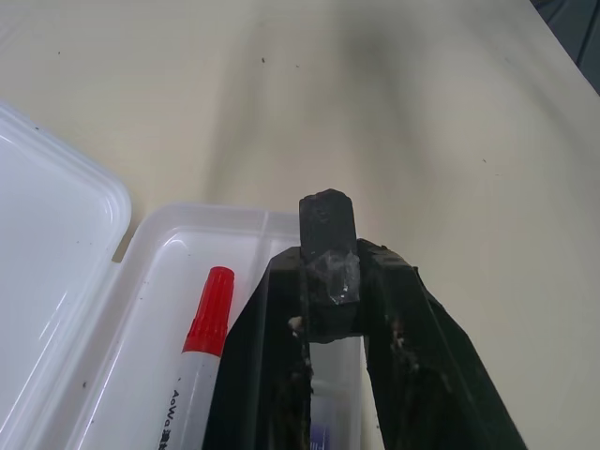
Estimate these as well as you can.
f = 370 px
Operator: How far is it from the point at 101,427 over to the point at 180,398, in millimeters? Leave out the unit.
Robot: 39
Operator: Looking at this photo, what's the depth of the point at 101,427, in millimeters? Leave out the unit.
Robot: 137
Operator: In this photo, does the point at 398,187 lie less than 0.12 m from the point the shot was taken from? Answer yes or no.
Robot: No
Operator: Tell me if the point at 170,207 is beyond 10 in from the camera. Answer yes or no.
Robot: No
